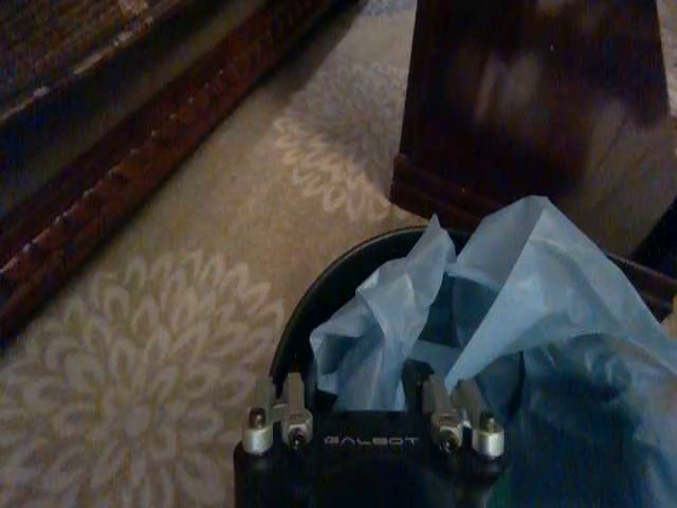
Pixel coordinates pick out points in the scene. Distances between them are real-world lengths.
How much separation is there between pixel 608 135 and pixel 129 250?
2.465 feet

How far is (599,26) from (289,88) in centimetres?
63.4

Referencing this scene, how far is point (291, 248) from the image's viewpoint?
599 millimetres

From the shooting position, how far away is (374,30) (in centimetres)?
102.2

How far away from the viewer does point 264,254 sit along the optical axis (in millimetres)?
591

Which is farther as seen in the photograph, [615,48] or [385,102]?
[385,102]

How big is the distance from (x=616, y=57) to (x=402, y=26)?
71.9cm

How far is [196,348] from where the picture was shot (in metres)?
0.50

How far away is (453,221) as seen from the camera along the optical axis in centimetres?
60.2

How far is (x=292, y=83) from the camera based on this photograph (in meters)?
0.86

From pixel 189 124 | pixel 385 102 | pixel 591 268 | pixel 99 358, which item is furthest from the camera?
pixel 385 102

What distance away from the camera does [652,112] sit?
1.441ft

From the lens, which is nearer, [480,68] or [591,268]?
[591,268]

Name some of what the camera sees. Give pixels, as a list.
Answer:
- trash bin [316, 306]

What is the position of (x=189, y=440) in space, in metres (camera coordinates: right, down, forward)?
(-0.198, 0.177, 0.438)

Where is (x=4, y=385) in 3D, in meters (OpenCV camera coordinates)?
(-0.463, 0.132, 0.467)

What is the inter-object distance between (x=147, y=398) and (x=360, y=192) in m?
0.43

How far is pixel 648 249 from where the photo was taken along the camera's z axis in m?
0.51
